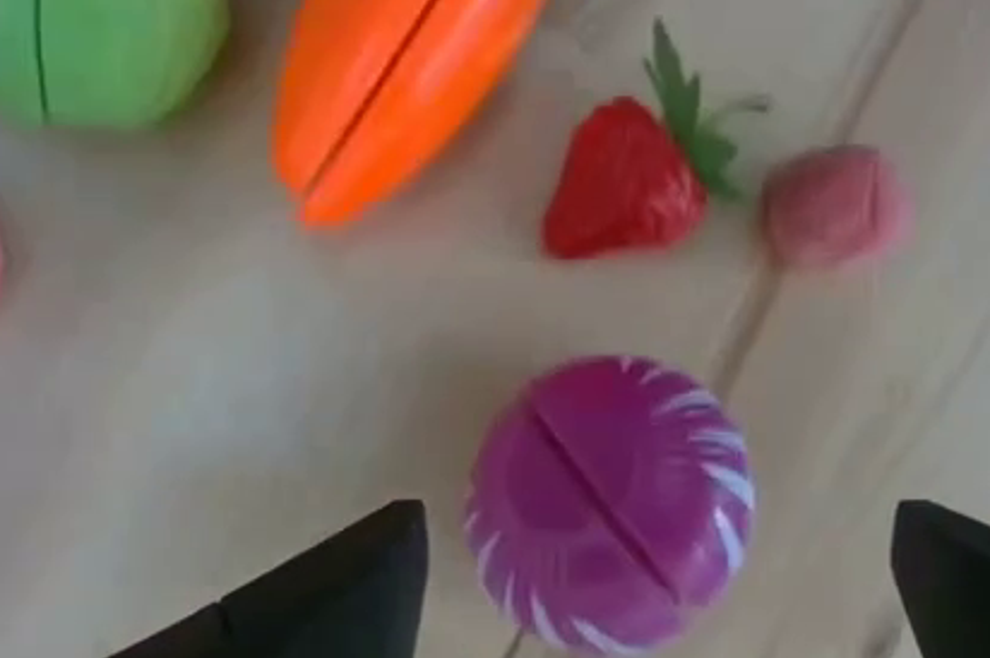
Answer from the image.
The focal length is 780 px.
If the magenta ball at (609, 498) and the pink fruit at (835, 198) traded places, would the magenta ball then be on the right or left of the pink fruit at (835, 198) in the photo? right
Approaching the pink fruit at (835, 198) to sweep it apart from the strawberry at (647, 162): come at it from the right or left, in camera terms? left
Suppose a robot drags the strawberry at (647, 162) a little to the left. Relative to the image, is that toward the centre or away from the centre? toward the centre
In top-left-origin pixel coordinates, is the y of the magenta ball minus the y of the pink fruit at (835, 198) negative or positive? positive
